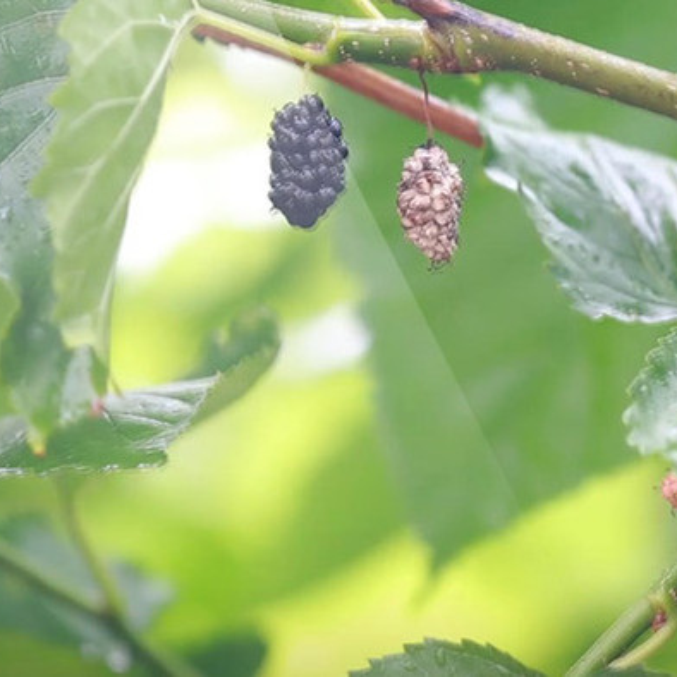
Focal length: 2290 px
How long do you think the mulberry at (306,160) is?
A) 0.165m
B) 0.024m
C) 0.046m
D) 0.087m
B
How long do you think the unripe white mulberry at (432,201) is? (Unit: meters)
0.022m
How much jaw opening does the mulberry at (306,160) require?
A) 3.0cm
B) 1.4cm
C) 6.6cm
B
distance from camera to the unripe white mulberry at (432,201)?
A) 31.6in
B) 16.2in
B
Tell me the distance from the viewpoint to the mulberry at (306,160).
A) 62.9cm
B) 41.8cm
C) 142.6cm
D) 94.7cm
B
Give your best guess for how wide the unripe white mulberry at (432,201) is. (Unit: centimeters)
1.1cm
